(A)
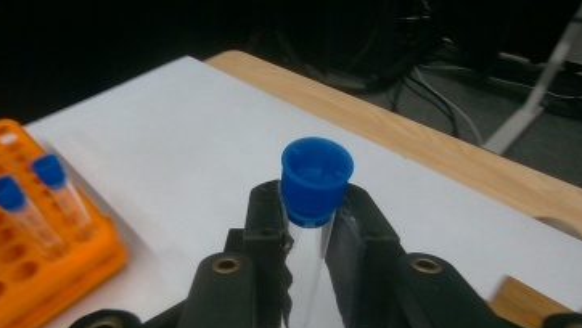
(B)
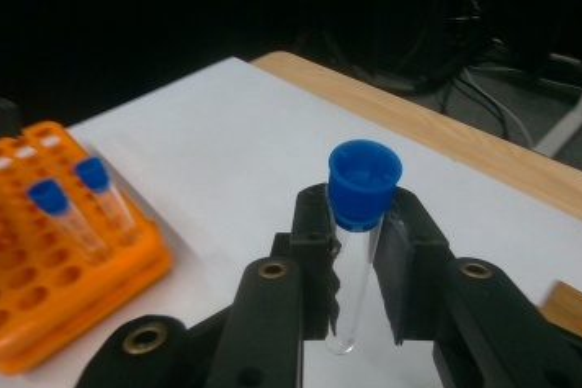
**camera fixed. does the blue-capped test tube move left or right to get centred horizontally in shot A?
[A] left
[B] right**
[B] right

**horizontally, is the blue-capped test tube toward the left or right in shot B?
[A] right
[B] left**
[B] left

